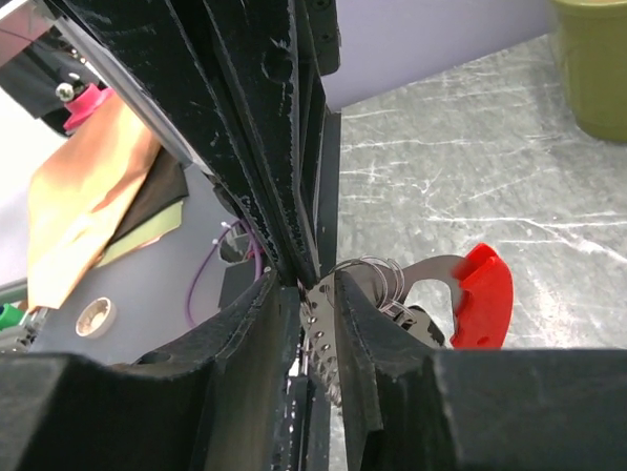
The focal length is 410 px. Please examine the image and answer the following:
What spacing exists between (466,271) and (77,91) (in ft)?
4.660

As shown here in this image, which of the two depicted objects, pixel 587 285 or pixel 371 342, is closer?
pixel 371 342

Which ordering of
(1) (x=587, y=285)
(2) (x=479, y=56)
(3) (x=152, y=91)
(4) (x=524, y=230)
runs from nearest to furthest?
(3) (x=152, y=91) → (1) (x=587, y=285) → (4) (x=524, y=230) → (2) (x=479, y=56)

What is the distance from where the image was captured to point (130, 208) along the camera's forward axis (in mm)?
820

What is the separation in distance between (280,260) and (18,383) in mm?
108

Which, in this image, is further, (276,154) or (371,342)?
(276,154)

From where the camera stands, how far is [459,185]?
19.70 inches

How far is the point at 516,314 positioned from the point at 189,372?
1.248 ft

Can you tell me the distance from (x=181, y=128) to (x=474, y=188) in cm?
43.9

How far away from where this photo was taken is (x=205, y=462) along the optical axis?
0.068 m

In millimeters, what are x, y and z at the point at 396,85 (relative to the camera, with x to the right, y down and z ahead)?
(148, -267, 727)

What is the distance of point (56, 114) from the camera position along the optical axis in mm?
1293

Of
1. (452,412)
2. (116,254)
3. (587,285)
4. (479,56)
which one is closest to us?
(452,412)

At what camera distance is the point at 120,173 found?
0.833m

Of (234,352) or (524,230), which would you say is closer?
(234,352)

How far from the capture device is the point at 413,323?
0.577 feet

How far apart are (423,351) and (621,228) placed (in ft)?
1.328

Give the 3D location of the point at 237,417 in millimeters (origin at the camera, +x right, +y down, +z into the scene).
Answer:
(-15, 35, 81)

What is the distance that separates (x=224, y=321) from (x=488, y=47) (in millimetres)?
722

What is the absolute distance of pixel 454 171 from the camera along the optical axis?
51.8 centimetres

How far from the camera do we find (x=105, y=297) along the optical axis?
678mm

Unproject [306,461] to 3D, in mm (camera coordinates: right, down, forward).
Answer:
(-7, 206, 379)

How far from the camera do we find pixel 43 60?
1.180 m
